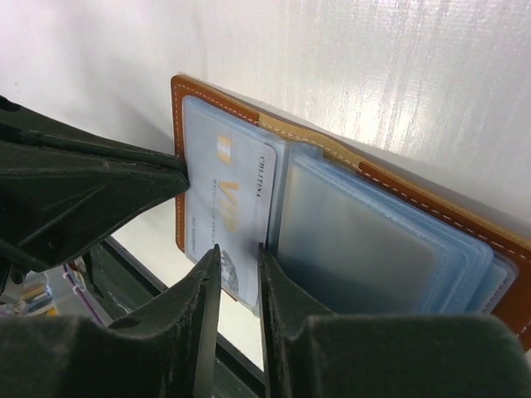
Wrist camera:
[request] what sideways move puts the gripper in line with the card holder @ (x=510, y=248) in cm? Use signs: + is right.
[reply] 7
